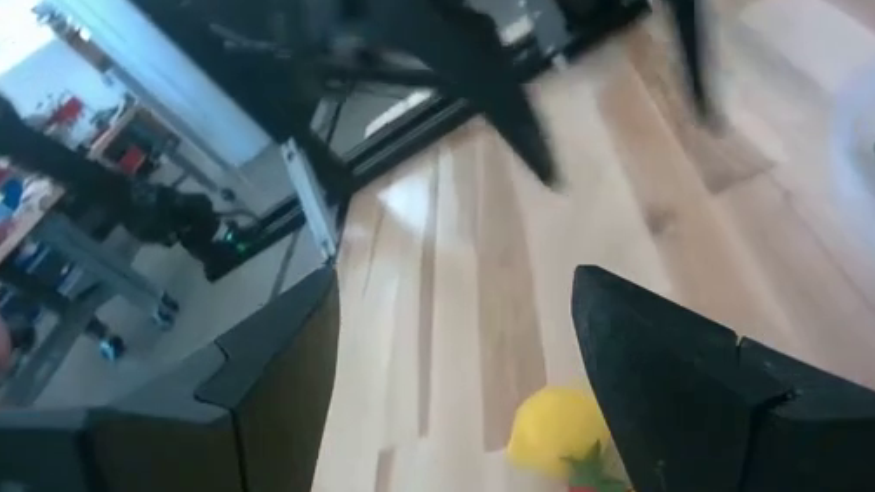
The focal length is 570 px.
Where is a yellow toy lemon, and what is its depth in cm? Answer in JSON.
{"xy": [559, 432], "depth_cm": 27.3}
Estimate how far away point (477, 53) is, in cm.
18.5
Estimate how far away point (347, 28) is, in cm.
19.2
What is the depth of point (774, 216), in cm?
31.8
